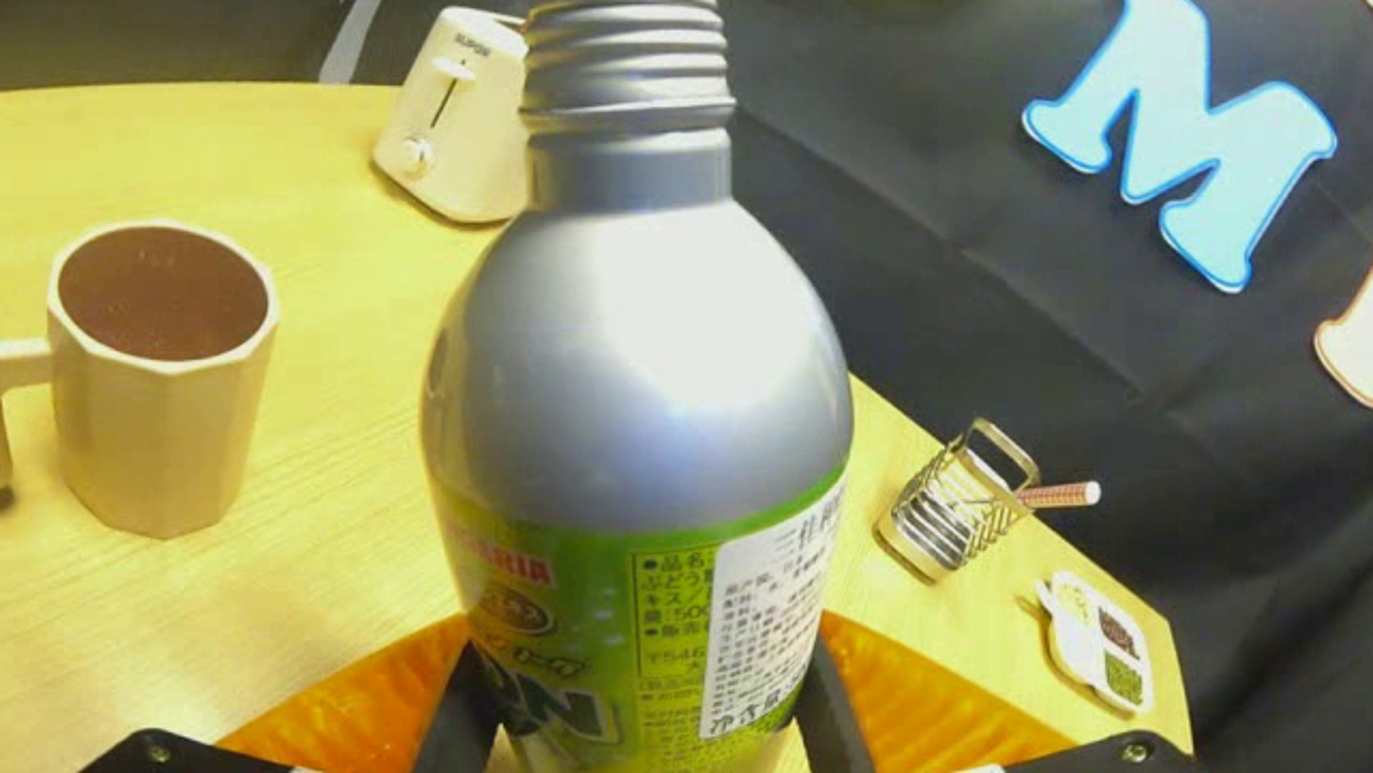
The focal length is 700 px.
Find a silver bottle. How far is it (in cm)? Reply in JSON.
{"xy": [637, 401], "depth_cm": 7.6}
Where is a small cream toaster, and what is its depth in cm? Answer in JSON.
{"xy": [459, 112], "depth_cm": 50.4}
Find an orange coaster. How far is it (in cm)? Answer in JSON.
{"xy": [348, 716], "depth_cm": 9.4}
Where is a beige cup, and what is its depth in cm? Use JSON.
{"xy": [163, 380], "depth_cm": 18.5}
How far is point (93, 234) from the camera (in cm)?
20.3
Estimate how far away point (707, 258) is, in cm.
8.3
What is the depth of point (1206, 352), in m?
0.592
